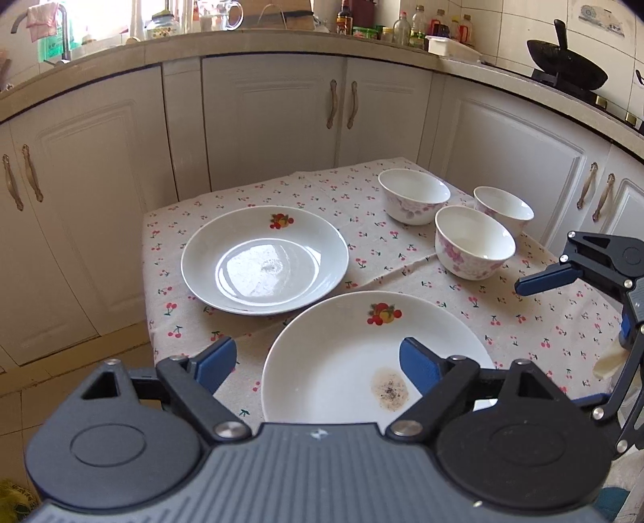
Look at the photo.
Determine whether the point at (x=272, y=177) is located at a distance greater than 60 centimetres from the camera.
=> Yes
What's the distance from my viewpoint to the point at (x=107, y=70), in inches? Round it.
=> Approximately 14 inches
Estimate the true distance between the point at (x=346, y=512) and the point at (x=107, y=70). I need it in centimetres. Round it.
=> Approximately 66 centimetres
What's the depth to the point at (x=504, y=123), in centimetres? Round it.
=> Approximately 68 centimetres
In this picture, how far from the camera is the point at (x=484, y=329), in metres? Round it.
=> Approximately 0.28 metres
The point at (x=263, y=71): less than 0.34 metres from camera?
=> No
